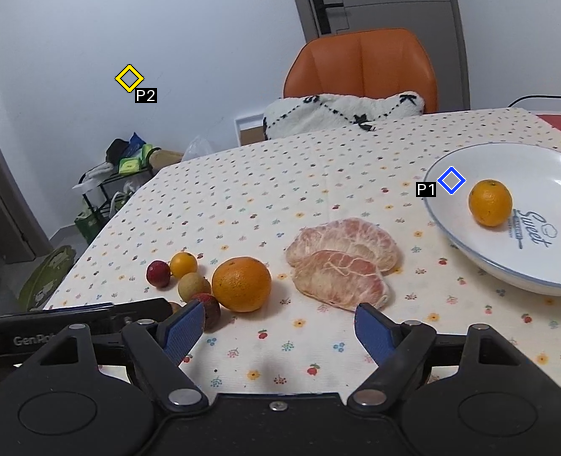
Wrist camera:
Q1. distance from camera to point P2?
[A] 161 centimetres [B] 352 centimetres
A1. A

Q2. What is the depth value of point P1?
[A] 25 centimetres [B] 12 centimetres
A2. A

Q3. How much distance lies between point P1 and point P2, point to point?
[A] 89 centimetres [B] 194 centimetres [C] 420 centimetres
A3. B

